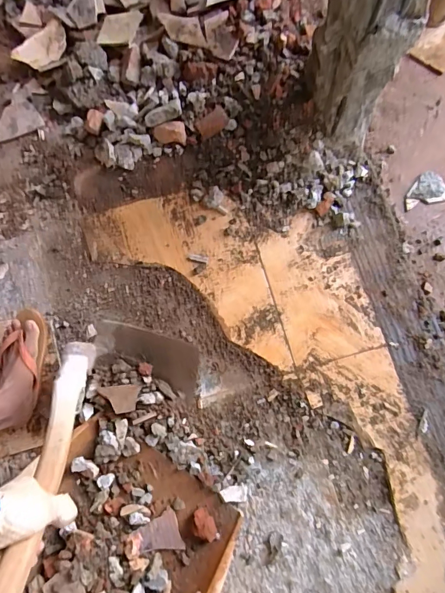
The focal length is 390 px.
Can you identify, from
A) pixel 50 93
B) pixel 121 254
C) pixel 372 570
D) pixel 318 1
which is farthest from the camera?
pixel 318 1

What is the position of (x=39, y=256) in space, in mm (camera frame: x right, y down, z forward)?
(-430, -90, 940)

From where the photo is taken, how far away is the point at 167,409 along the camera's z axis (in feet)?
2.64

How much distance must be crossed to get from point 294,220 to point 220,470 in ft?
1.90

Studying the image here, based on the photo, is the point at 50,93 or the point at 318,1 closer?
the point at 50,93

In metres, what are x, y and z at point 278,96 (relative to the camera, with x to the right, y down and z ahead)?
(0.127, -0.448, 0.931)

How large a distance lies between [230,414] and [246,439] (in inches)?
2.41

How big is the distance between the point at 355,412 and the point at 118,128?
2.757ft

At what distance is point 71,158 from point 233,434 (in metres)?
0.77

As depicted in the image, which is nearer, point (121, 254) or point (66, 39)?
point (121, 254)

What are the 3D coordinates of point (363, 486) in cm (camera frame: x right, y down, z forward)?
(28.7, 38.9, 77.4)

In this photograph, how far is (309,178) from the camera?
3.033 ft

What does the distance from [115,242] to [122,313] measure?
16.8 centimetres

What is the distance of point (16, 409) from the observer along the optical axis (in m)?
0.77

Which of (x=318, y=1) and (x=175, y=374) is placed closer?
(x=175, y=374)

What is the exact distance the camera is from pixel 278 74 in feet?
3.05

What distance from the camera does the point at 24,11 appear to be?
107.5 cm

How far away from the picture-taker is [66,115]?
1.02 metres

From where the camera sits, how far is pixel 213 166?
95.8 centimetres

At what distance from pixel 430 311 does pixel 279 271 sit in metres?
0.34

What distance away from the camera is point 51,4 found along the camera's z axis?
1.10m

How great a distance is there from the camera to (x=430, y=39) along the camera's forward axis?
42.73 inches

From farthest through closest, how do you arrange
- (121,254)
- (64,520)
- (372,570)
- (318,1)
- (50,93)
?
(318,1) > (50,93) > (121,254) > (372,570) > (64,520)
